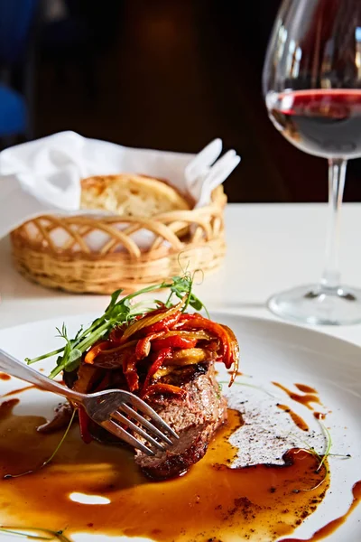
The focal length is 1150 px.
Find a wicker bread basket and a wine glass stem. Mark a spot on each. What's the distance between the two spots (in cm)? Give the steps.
Wicker bread basket: pixel (119, 247), depth ≈ 95.9 cm
Wine glass stem: pixel (334, 223), depth ≈ 95.0 cm
Offset in the image plane ≈ 17.9 cm
Depth offset = 95.9 - 95.0 = 0.9 cm
Straight-line distance = √(offset in the image plane² + depth offset²) = √(17.9² + 0.9²) = 17.9 cm
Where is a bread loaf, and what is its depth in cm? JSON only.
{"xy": [131, 195], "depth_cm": 101.7}
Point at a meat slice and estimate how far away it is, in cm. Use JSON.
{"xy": [187, 420], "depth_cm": 72.2}
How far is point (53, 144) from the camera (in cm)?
105.7
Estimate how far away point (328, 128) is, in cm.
89.2
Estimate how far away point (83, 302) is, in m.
0.95
